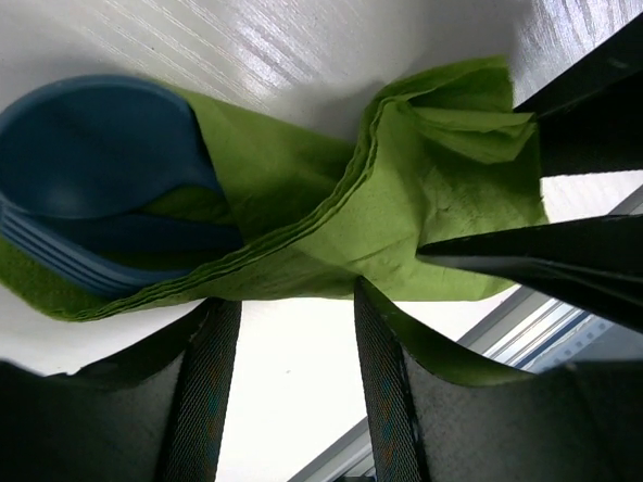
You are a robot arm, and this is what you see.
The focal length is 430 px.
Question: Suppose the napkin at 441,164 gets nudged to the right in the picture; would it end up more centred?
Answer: no

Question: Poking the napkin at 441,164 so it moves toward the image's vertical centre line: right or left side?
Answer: right

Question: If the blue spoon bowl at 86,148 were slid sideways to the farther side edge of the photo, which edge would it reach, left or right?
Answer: right

